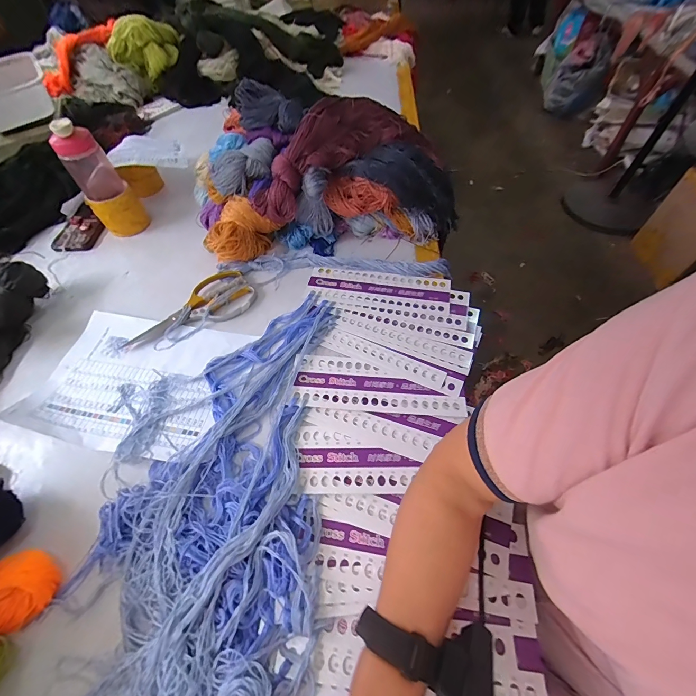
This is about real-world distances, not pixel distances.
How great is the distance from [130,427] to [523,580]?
500 millimetres

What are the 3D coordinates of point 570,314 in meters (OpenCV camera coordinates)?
(0.885, -0.131, 1.333)

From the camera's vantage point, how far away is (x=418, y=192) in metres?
0.606

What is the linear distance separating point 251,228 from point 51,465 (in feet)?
1.492

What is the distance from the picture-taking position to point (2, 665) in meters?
0.310

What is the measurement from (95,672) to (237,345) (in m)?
0.383

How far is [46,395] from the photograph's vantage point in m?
0.482

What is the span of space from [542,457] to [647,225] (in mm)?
1979

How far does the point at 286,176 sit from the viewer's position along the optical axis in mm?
540

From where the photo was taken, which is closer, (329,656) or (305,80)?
(329,656)

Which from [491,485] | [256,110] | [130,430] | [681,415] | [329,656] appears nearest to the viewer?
[681,415]

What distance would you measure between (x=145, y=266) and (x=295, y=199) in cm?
31.6

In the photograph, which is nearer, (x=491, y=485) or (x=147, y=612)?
(x=491, y=485)

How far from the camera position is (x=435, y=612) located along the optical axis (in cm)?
26.7

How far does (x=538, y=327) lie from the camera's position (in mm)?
1342

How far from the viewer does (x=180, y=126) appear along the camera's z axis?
103.3cm

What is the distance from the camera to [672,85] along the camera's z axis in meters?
1.867

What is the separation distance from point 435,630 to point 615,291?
1.807 metres

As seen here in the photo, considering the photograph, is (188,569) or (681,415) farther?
(188,569)

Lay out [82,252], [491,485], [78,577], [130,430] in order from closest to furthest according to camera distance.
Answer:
[491,485] < [78,577] < [130,430] < [82,252]

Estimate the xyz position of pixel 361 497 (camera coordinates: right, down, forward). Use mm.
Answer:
(16, 174, 392)

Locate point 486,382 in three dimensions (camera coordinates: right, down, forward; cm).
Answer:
(50.5, 12.4, 122.3)

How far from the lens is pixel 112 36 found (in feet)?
3.377
